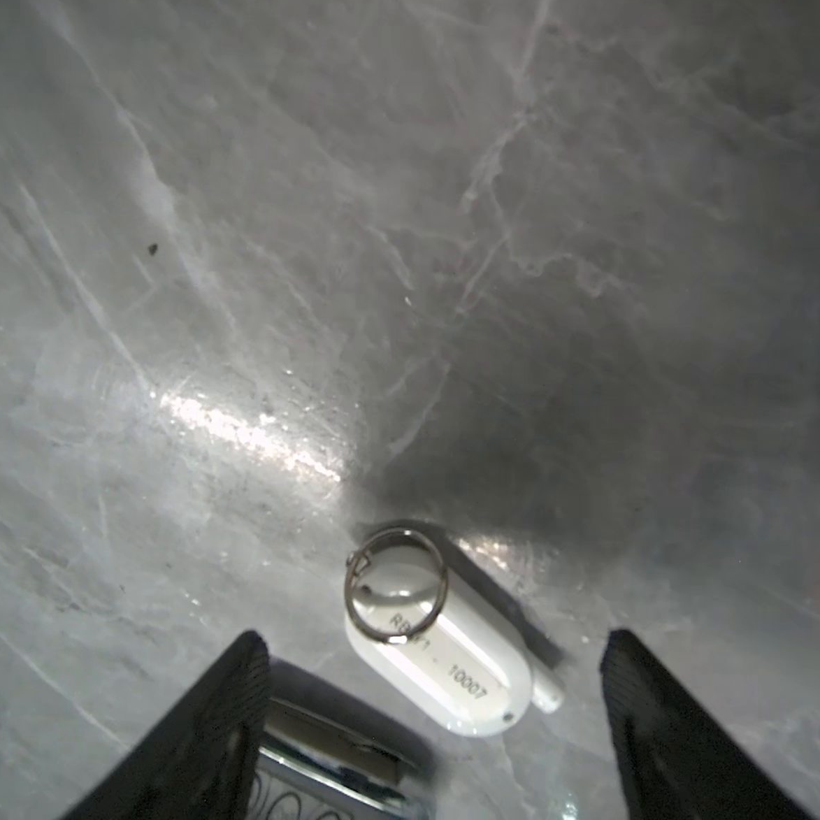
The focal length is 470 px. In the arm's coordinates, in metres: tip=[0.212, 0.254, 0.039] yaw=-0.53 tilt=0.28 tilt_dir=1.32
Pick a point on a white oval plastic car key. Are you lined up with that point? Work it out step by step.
White oval plastic car key: at (454, 672)
Where the gripper would land: (429, 589)
Gap right in the picture ≈ 0.007 m
Gap up in the picture ≈ -0.019 m
Picture right, in the arm's axes = (cos(yaw), sin(yaw)) = (cos(-0.53), sin(-0.53)) = (0.863, -0.506)
Picture up, in the arm's axes = (-sin(yaw), cos(yaw)) = (0.506, 0.863)
Move = gap right · picture right + gap up · picture up = 0.007 · (0.863, -0.506) + (-0.019) · (0.506, 0.863) = (-0.004, -0.020) m
Target = tip + move = (0.212, 0.254) + (-0.004, -0.020) = (0.208, 0.234) m
Length of the move = √((-0.004)² + (-0.020)²) = 0.02040 m
Lined up (within 0.02 m)? 0.02040 ≥ 0.02, so no
